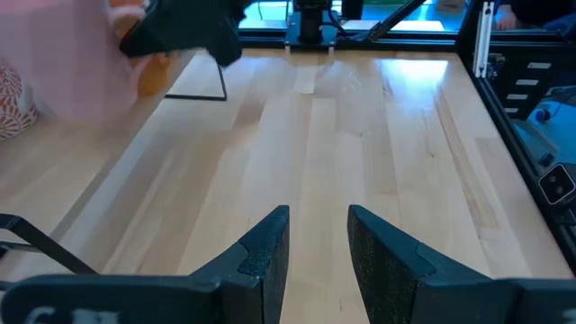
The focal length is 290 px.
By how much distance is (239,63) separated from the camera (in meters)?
0.706

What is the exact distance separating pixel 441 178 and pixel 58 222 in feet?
1.560

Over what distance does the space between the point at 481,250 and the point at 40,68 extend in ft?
1.639

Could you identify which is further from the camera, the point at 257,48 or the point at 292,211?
the point at 257,48

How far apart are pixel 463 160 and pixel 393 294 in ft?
1.575

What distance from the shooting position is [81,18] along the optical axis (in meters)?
0.215

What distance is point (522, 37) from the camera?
27.71 inches

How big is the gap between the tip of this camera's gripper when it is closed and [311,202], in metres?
0.318

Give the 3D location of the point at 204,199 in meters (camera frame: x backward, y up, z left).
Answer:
(-0.435, -0.051, 0.128)

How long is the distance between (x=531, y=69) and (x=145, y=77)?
85.8 centimetres

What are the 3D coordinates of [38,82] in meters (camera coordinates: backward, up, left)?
(-0.235, 0.068, 0.206)

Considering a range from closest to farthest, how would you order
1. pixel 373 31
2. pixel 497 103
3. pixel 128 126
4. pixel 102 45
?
pixel 102 45, pixel 128 126, pixel 497 103, pixel 373 31

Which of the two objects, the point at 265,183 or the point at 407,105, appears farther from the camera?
the point at 407,105

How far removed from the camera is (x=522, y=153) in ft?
1.559

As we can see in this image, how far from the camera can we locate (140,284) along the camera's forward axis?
3.5 cm

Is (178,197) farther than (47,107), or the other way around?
(178,197)

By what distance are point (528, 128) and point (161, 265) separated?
2.253m

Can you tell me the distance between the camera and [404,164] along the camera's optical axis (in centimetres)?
47.0

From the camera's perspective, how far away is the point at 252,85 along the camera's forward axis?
64.0 cm

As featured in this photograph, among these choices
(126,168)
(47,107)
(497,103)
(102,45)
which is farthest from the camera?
(497,103)

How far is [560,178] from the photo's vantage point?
0.385 m

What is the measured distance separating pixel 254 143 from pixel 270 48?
1.175ft

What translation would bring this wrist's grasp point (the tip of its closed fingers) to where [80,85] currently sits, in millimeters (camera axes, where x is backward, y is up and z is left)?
(-133, 87, 187)

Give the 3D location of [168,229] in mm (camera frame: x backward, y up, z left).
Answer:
(-402, -88, 169)

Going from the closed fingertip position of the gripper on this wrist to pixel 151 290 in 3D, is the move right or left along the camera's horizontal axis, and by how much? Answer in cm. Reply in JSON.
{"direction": "left", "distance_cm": 2.7}

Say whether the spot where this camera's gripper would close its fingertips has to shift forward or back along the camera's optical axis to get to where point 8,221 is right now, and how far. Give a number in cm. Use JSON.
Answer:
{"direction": "forward", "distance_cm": 9.4}

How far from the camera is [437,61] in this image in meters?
0.685
